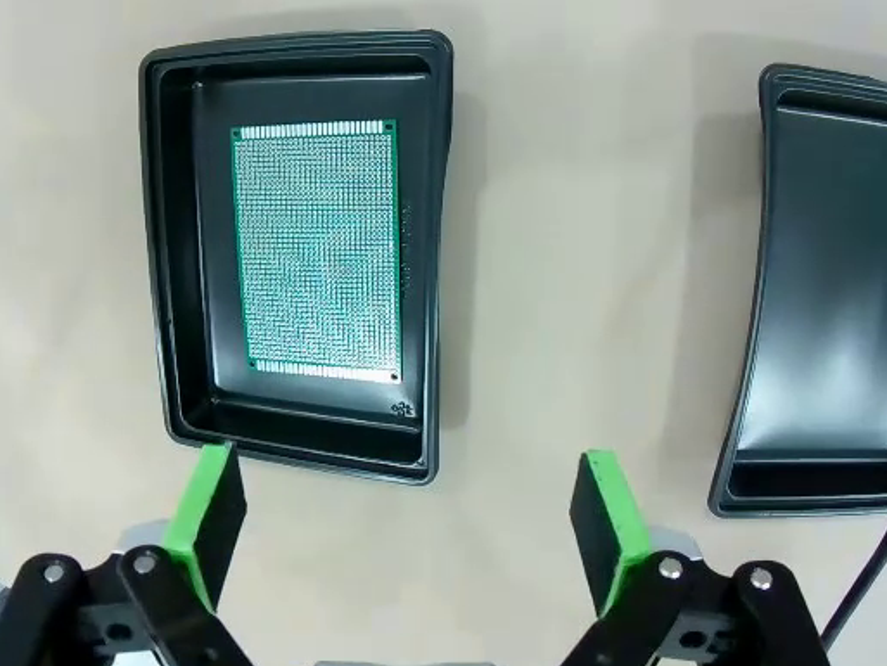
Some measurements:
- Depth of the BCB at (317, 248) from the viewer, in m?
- About 0.282 m
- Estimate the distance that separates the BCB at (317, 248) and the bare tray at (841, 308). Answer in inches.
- About 9.7 in
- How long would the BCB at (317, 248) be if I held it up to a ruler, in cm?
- About 12.0 cm
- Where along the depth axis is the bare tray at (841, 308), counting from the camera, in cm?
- About 23.2 cm
